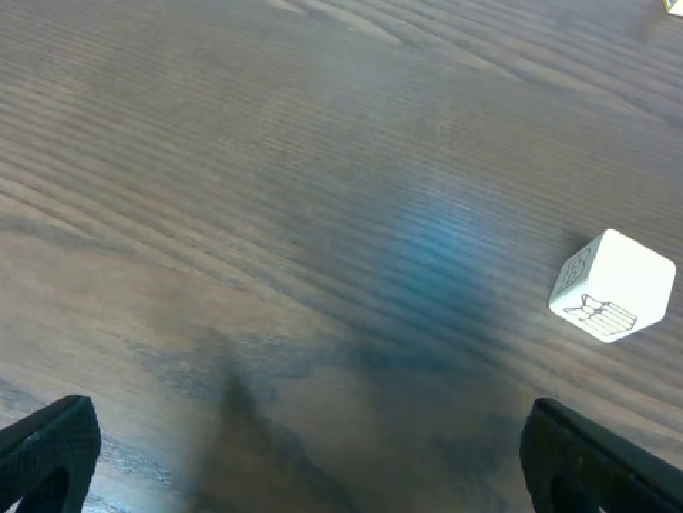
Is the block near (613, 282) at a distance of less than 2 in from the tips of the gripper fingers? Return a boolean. false
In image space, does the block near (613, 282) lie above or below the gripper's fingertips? above
